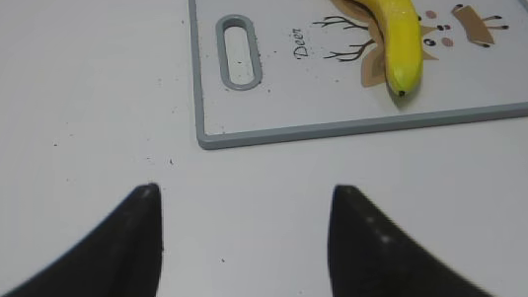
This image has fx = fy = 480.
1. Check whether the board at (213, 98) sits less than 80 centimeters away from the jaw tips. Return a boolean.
True
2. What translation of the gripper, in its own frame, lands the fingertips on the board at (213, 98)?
Left: 2.5 centimeters, down: 8.8 centimeters, forward: 31.4 centimeters
